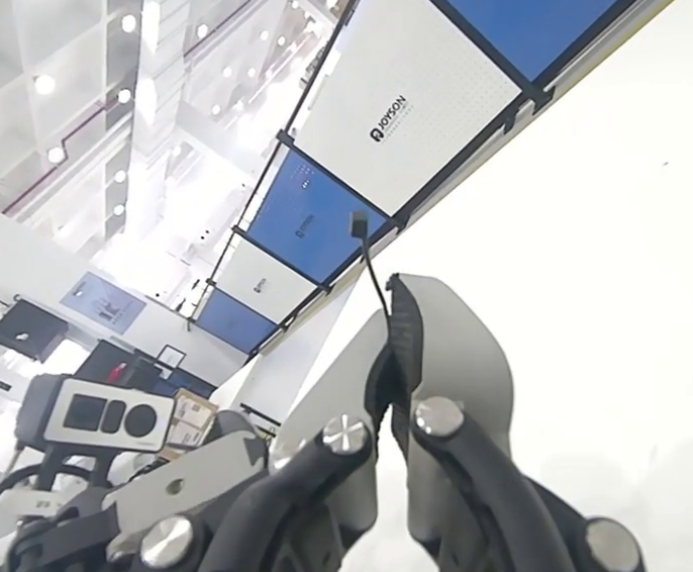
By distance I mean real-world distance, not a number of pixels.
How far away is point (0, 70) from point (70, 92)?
3.403ft

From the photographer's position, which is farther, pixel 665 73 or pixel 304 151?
pixel 304 151

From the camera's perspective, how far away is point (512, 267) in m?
0.34

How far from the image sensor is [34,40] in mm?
6862

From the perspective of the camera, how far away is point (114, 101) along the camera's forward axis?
8.30 metres

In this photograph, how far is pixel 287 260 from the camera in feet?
13.72

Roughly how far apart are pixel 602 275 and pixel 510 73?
246.7cm

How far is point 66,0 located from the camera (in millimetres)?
6942

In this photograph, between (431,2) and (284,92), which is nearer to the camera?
(431,2)

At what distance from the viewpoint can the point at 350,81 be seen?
2712 millimetres

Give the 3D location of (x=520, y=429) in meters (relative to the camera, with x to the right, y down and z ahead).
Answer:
(0.099, 0.078, 0.234)

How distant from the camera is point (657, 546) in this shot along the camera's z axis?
0.14 meters

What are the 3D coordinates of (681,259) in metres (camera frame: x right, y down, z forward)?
(0.165, -0.014, 0.202)

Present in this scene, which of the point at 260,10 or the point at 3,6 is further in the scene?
the point at 260,10

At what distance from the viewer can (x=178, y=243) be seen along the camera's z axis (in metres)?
8.13

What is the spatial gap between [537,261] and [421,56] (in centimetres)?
245.6

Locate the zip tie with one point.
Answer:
(368,250)

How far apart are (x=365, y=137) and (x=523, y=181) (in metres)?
2.67
